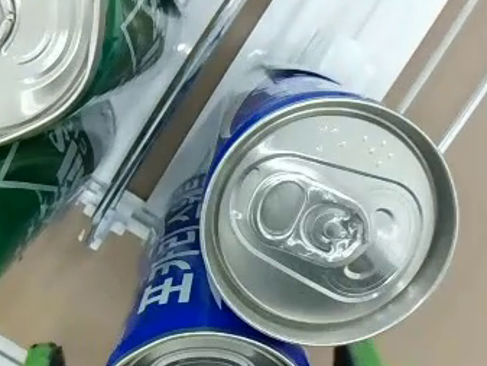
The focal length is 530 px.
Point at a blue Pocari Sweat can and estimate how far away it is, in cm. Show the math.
Pixel: (331, 207)
Opposite edges: (295, 342), (362, 97)
Size in pixels = sqrt((362 - 295)^2 + (342 - 97)^2) = 254 px
True size ≈ 5.0 cm
Depth = focal length * true size / size in pixels = 530 * 5.0 / 254 = 10.4 cm
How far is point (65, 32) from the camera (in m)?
0.087
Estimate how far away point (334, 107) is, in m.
0.093
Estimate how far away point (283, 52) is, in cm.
21.6
